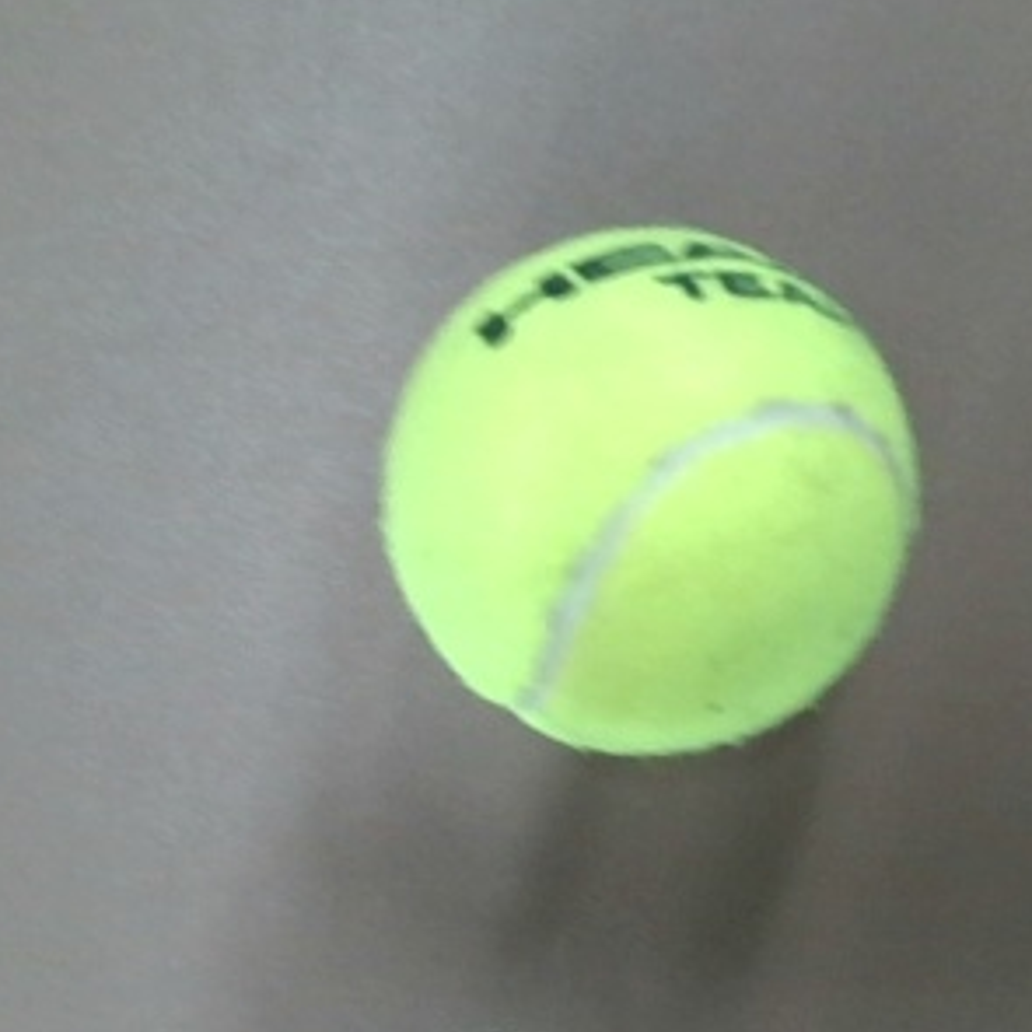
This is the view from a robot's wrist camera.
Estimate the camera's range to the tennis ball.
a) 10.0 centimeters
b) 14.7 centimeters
b)
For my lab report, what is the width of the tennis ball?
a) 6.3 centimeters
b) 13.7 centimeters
a)
